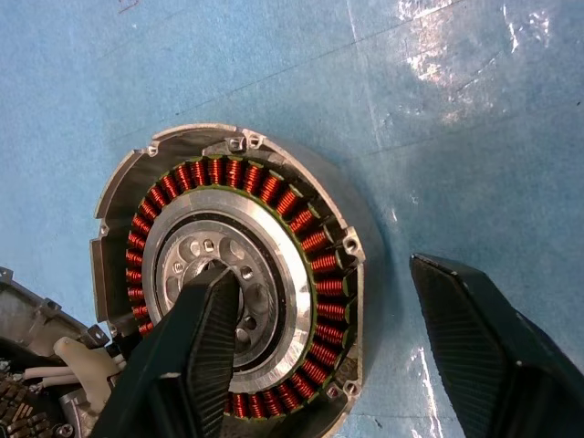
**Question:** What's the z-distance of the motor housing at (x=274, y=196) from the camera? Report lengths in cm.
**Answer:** 9.5 centimeters

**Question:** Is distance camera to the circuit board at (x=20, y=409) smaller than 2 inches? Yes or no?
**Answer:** no

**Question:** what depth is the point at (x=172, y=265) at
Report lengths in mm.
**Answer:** 116 millimeters

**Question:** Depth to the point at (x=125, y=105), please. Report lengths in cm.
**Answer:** 14.8 centimeters

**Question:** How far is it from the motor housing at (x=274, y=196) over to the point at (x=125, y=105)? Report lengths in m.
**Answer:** 0.093 meters

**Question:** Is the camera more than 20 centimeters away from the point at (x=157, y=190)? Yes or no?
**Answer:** no

